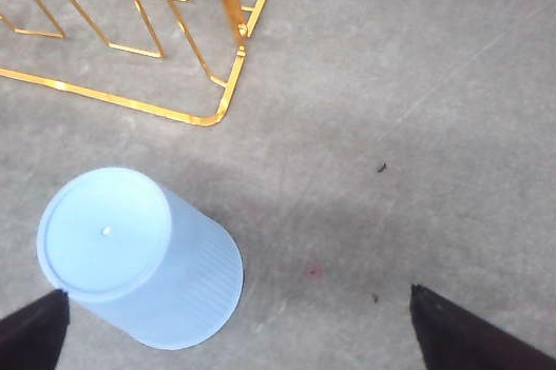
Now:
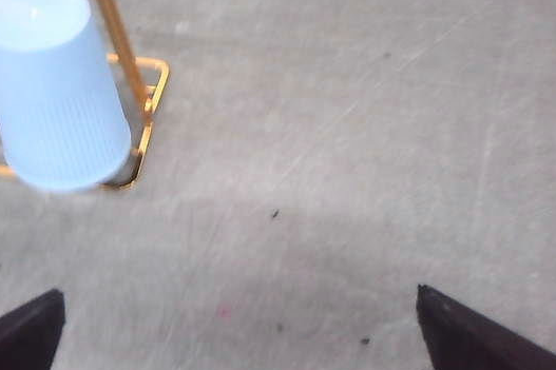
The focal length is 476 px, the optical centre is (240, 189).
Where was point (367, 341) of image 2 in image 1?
hidden
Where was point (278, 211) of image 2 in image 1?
[386, 164]
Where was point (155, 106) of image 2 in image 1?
[251, 30]
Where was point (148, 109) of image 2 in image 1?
[242, 33]
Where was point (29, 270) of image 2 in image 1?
hidden
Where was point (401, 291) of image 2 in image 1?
[527, 276]
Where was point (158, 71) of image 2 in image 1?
out of view
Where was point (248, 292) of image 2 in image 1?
[342, 254]
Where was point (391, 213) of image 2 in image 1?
[528, 180]
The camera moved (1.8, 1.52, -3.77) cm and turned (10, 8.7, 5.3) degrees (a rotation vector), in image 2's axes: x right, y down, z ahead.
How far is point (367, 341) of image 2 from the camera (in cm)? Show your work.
Same point in image 1: hidden, so can't triangulate
Depth by eye ≈ 29.8 cm
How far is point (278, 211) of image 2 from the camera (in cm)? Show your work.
Same point in image 1: (386, 164)
Lens distortion: small
With the camera's turn undone = (386, 164) rotated by (-10, -8.7, -5.3) degrees = (311, 237)
Shift in x = 311 − 278 = 33 px
Pixels from centre = 311 − 240 = 71 px
Depth = (focal length × move right − pixels from centre × move ahead) / shift = (476 × 1.8 − 71 × (-3.77)) / 33 = (856.8 − (-267.67)) / 33 = 1124.47 / 33 = 34.1 cm
